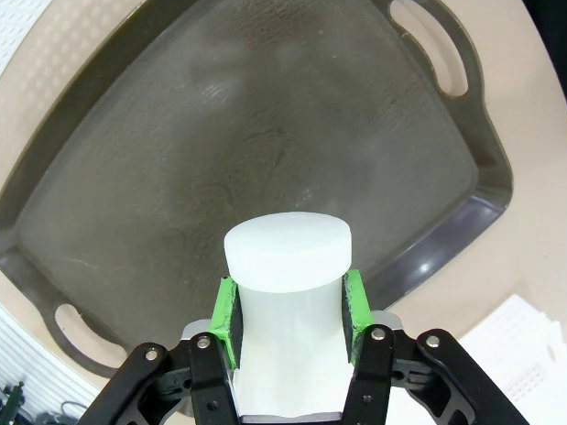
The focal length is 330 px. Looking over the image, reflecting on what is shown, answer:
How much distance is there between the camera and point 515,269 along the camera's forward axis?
0.961 feet

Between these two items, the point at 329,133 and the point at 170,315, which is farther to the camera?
the point at 170,315

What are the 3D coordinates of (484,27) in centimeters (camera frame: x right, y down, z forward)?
(15.9, -14.9, 20.2)

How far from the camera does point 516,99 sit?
22.5cm

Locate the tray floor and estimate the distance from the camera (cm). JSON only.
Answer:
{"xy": [268, 148], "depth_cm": 22.6}

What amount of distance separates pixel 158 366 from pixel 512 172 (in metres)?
0.305

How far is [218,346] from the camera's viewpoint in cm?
9.9

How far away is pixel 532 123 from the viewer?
0.234 m

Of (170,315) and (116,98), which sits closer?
(116,98)

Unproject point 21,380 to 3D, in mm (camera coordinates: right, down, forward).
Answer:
(-576, 361, 493)

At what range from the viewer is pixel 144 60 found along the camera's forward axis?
0.640ft

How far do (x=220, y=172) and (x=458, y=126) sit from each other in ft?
0.602

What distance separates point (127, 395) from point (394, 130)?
22.4 cm

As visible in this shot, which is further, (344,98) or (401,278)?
(401,278)

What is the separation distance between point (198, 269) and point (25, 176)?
0.522 ft

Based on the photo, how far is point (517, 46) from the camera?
20.8 cm

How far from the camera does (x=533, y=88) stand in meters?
0.222

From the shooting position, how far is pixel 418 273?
0.905 ft
